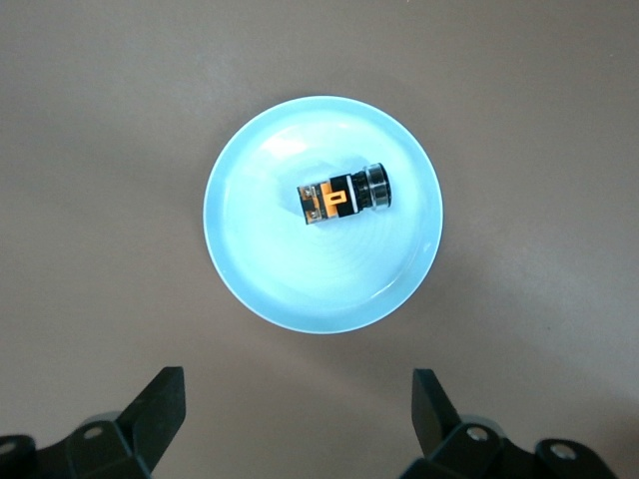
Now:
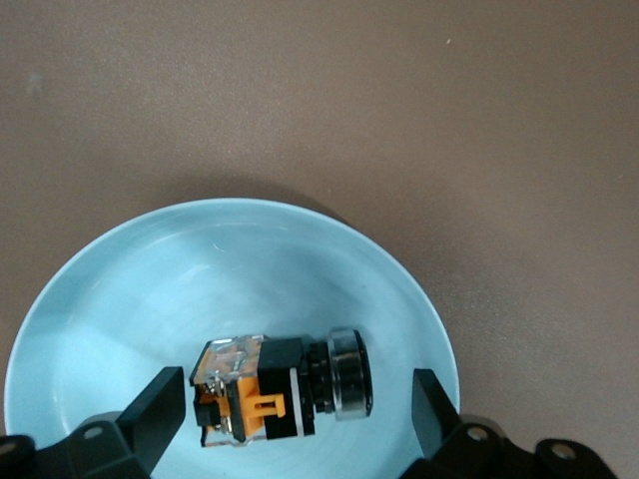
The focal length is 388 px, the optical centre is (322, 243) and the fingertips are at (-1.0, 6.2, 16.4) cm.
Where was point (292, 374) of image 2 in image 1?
[348, 179]
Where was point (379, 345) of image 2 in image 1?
[395, 177]
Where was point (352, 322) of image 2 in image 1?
[378, 162]
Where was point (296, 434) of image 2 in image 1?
[354, 213]
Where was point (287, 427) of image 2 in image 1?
[348, 210]
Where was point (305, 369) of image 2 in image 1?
[354, 178]
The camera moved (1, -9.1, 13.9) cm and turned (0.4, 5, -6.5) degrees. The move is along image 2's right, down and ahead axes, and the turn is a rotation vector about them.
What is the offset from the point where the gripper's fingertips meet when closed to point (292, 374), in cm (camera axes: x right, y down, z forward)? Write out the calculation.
Same point in image 1: (348, 179)
Lens distortion: small
With the camera's turn undone = (348, 179) rotated by (-0.4, -5, 6.5) degrees = (321, 183)
Disparity in y = 183 - 374 = -191 px
Pixels from centre = 183 - 243 = -60 px
Depth = (focal length * move down - pixels from centre * move ahead) / disparity = (388 * (-9.1) - (-60) * 13.9) / (-191) = (-3530.8 - (-834)) / (-191) = -2696.8 / (-191) = 14.1 cm
Right of the camera = (x - centre x) * depth / focal length = (292 - 322) * 14.1 / 388 = -1.1 cm
Down from the camera = (y - centre y) * depth / focal length = (374 - 243) * 14.1 / 388 = 4.8 cm
Offset = (right, down, depth) - fingertips = (-1.1, 4.8, 14.1) - (-1.0, 6.2, 16.4) = (-0.1, -1.4, -2.3) cm
Would the fingertips close on that exact spot? maybe
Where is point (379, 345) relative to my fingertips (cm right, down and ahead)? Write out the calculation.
Same point in image 1: (395, 177)
Lens distortion: small
With the camera's turn undone = (395, 177) rotated by (-0.4, -5, 6.5) degrees = (367, 187)
Disparity in y = 187 - 345 = -158 px
Pixels from centre = 187 - 243 = -56 px
Depth = (focal length * move down - pixels from centre * move ahead) / disparity = (388 * (-9.1) - (-56) * 13.9) / (-158) = (-3530.8 - (-778.4)) / (-158) = -2752.4 / (-158) = 17.4 cm
Right of the camera = (x - centre x) * depth / focal length = (379 - 322) * 17.4 / 388 = 2.6 cm
Down from the camera = (y - centre y) * depth / focal length = (345 - 243) * 17.4 / 388 = 4.6 cm
Offset = (right, down, depth) - fingertips = (2.6, 4.6, 17.4) - (-1.0, 6.2, 16.4) = (3.6, -1.6, 1.0) cm
Would the fingertips close on that exact spot? maybe
